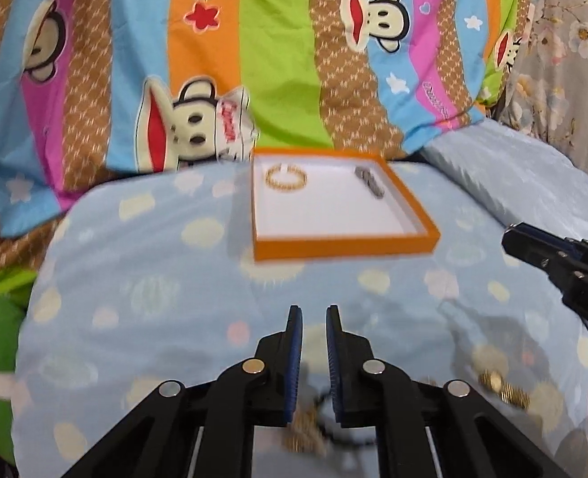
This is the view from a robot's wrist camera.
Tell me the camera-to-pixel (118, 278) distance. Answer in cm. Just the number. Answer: 23.4
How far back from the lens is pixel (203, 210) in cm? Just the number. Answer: 32.0
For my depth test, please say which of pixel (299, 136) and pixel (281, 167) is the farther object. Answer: pixel (299, 136)
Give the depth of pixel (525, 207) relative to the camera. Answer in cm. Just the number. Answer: 36.0
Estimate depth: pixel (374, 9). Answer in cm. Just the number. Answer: 46.1
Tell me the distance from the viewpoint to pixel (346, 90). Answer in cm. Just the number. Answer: 48.2
